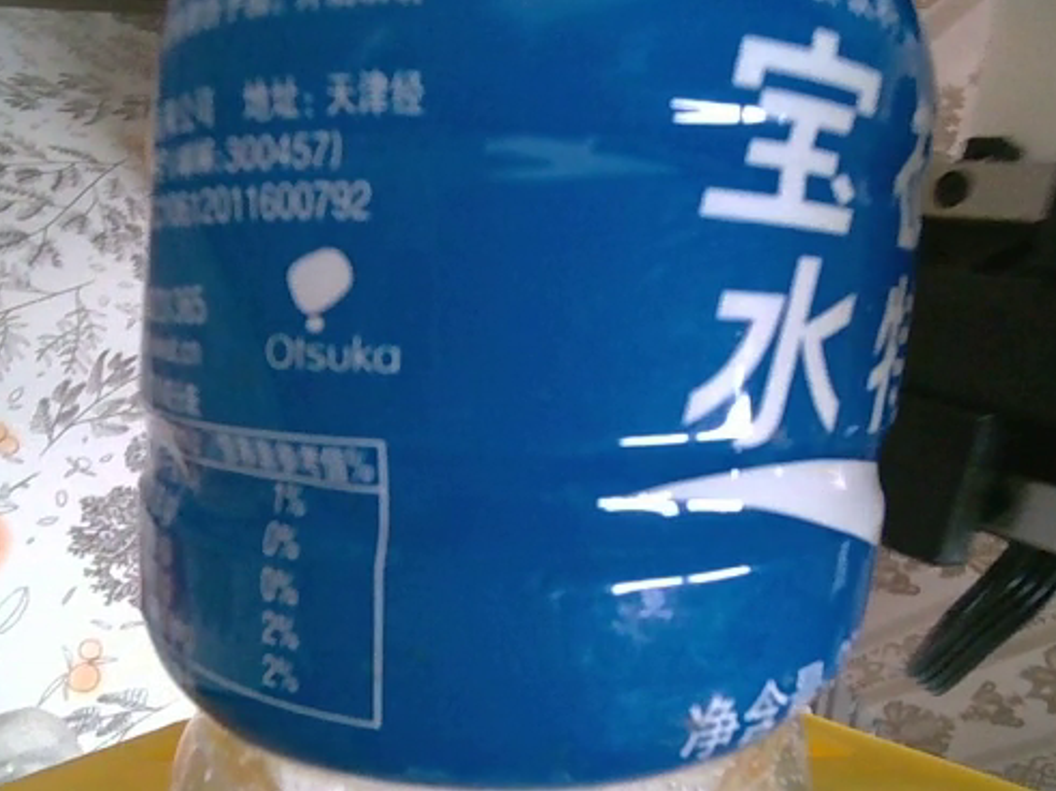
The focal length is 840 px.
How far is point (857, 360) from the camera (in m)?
0.062
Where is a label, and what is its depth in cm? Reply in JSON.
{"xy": [515, 353], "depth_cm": 5.2}
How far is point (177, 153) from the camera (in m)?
0.060
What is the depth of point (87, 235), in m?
0.423
